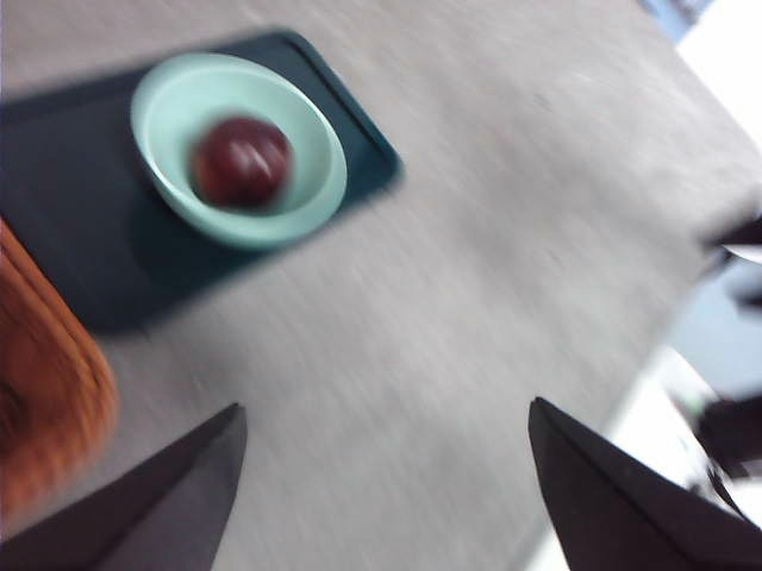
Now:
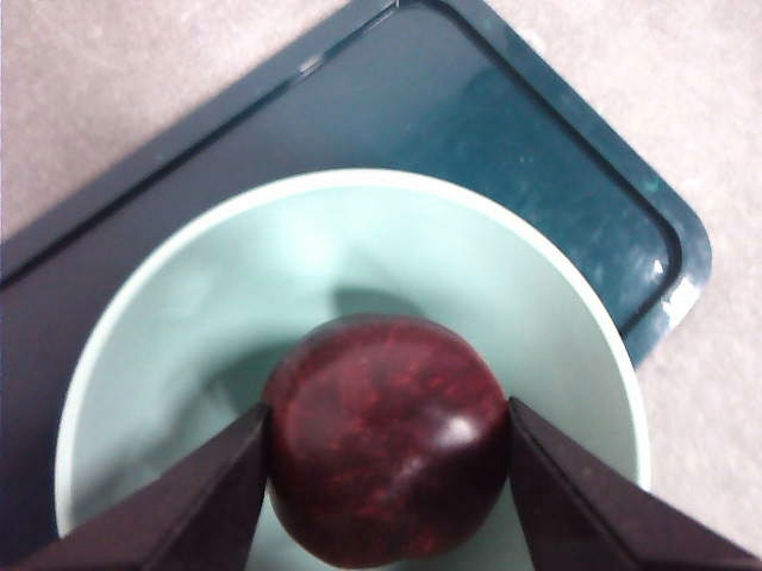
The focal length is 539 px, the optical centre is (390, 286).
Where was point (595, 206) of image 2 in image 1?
[356, 144]
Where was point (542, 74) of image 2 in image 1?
[339, 87]
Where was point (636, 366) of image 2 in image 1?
[363, 204]
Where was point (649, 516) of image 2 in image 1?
on the gripper
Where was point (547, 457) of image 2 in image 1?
on the gripper
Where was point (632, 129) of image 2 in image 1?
[378, 121]
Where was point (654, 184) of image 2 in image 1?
[382, 141]
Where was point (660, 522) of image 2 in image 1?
on the gripper
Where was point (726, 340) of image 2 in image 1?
[407, 210]
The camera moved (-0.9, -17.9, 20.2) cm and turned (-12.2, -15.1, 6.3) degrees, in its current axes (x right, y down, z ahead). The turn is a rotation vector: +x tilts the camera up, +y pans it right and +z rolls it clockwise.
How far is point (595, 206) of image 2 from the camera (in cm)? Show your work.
Match in image 1: (356, 144)
Lens distortion: small
Without the rotation = (356, 144) rotated by (12.2, 15.1, -6.3) degrees = (479, 5)
Parallax in y = 5 − 206 = -201 px
Pixels from centre = 5 − 286 = -281 px
Depth = (focal length × move down − pixels from centre × move ahead) / parallax = (539 × (-17.9) − (-281) × 20.2) / (-201) = (-9648.1 − (-5676.2)) / (-201) = -3971.9 / (-201) = 19.8 cm
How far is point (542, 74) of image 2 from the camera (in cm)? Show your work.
Match in image 1: (339, 87)
Lens distortion: small
Without the rotation = (339, 87) rotated by (12.2, 15.1, -6.3) degrees = (453, -59)
Parallax in y = -59 − 74 = -133 px
Pixels from centre = -59 − 286 = -345 px
Depth = (focal length × move down − pixels from centre × move ahead) / parallax = (539 × (-17.9) − (-345) × 20.2) / (-133) = (-9648.1 − (-6969)) / (-133) = -2679.1 / (-133) = 20.1 cm
